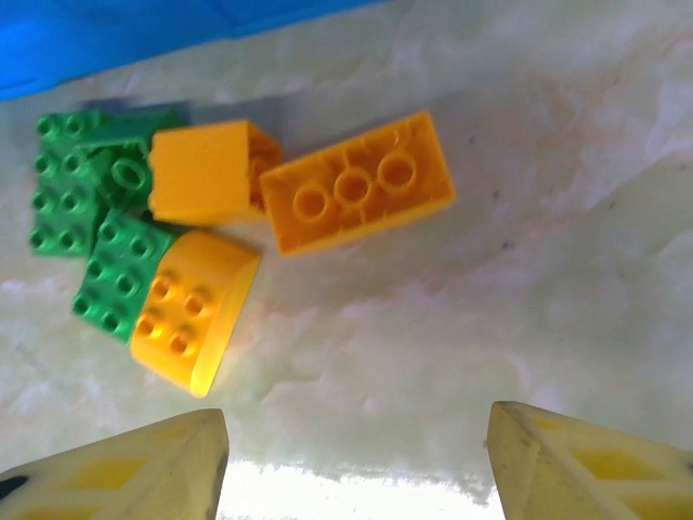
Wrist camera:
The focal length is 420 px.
If the orange brick at (208, 167) and the orange-yellow brick at (381, 179) traded places, would the orange brick at (208, 167) end up to the right or left of the orange-yellow brick at (381, 179)?

right

Should I advise someone starting from the orange brick at (208, 167) to search to the right in the image for the orange-yellow brick at (381, 179)?

yes

